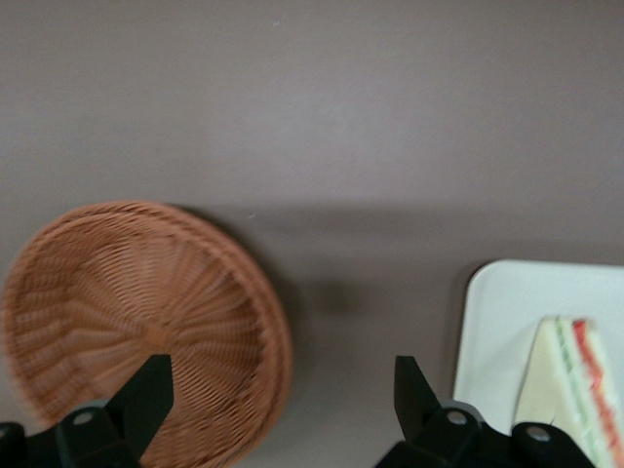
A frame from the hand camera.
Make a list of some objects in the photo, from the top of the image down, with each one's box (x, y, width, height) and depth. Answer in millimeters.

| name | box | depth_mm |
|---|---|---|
| brown wicker basket | [3, 202, 289, 266] | 400 |
| white tray | [453, 260, 171, 174] | 381 |
| sandwich wedge | [515, 317, 109, 151] | 339 |

